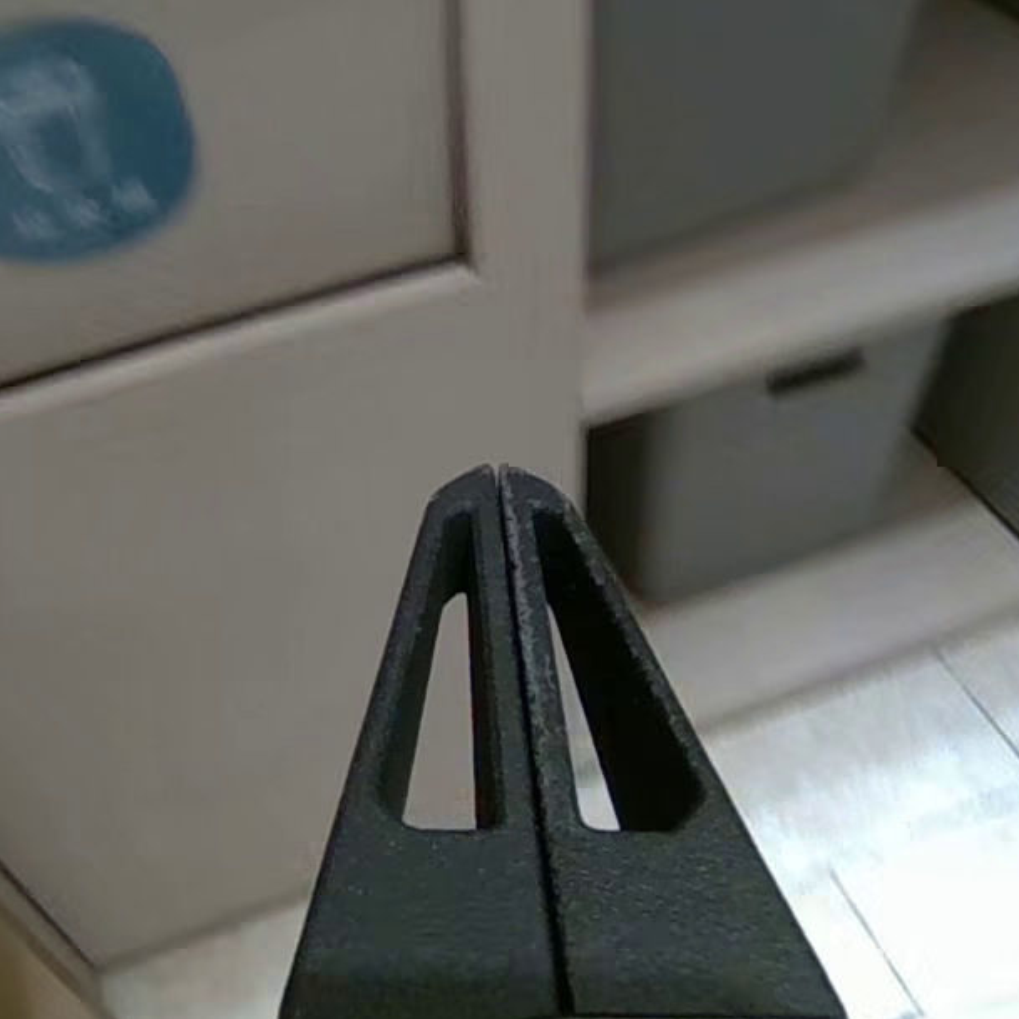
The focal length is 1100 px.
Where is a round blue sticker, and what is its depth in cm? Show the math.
Pixel: (47, 117)
Endpoints: (16, 29), (91, 254)
Size in pixels = sqrt((91 - 16)^2 + (254 - 29)^2) = 237 px
Actual size: about 9.0 cm
Depth = focal length * actual size / size in pixels = 1100 * 9.0 / 237 = 41.8 cm
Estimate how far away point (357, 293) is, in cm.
49.5
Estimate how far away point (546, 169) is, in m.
0.474
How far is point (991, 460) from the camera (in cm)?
100.8
